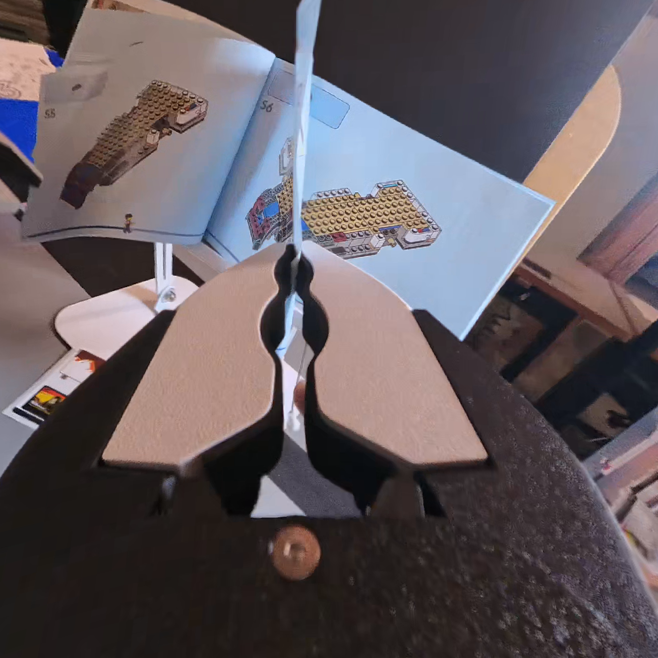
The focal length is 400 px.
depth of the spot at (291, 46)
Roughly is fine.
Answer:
23 cm.
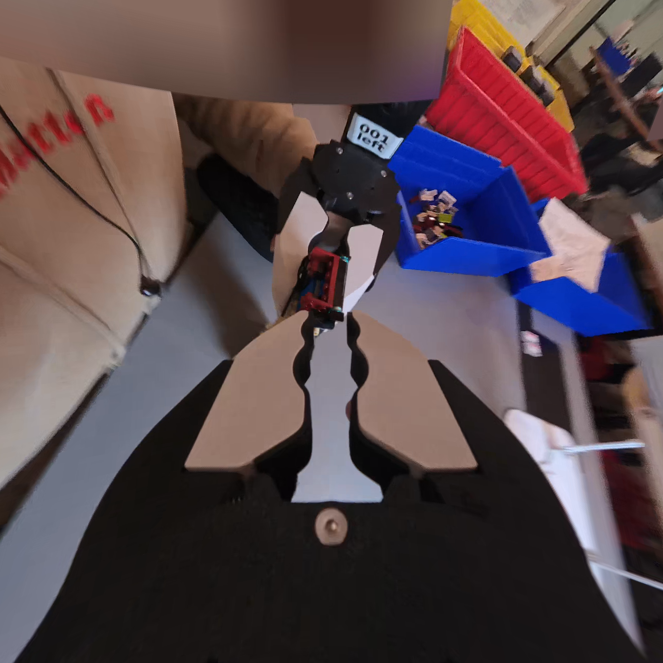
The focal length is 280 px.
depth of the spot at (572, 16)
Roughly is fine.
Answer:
495 cm.
